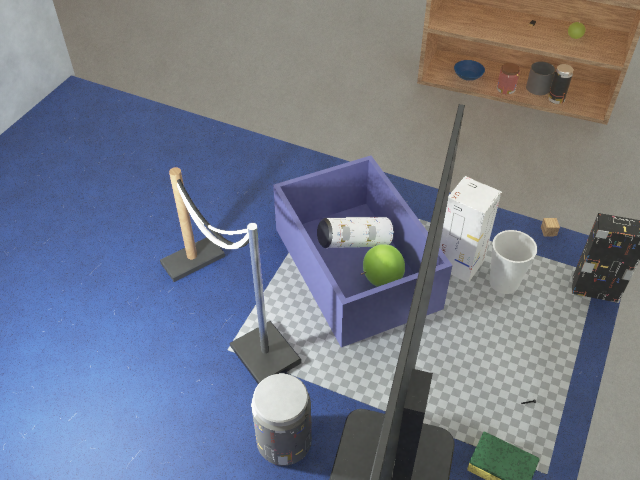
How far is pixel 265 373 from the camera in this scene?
1.182m

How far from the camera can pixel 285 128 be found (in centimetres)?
269.8

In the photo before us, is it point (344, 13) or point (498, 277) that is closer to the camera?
point (498, 277)

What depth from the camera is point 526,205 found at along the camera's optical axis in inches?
95.45

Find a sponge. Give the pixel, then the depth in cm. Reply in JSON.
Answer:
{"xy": [501, 460], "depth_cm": 106.5}

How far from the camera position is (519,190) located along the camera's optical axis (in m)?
2.473

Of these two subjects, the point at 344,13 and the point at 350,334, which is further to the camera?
the point at 344,13

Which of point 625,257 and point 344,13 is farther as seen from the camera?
point 344,13

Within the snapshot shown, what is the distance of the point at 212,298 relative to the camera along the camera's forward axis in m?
1.307

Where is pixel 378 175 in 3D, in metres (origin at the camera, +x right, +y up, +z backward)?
(0.109, 0.120, -1.354)

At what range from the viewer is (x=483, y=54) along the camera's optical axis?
9.680ft

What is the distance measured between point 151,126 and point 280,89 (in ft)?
4.235

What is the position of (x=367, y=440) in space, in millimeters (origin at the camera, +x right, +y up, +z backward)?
(72, -306, -1108)

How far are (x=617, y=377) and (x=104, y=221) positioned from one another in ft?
4.632

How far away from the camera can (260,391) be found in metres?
1.026

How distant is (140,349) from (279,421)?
1.149 feet

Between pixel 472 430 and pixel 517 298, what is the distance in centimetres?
28.3

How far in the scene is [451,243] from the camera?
128.5cm

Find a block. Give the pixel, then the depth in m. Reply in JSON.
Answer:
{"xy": [550, 227], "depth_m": 1.387}
